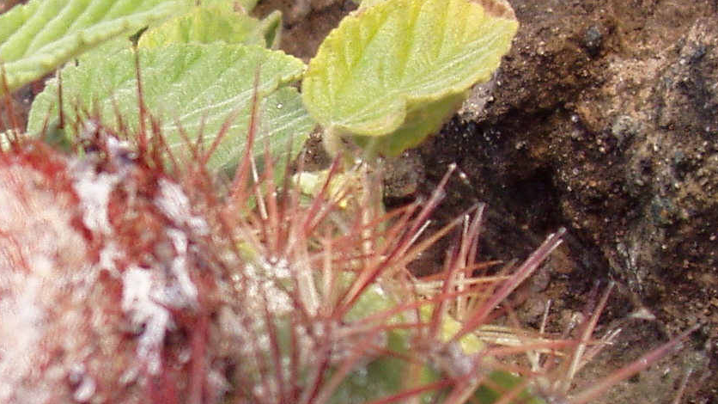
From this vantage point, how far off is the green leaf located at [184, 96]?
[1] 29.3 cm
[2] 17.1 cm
1
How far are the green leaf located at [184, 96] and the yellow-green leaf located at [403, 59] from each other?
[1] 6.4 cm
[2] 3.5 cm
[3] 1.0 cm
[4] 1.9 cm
2
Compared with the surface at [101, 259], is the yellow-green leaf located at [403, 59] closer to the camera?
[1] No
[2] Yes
1
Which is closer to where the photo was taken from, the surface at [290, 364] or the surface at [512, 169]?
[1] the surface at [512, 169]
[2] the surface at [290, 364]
2
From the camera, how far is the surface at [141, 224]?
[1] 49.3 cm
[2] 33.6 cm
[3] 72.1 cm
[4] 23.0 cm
4
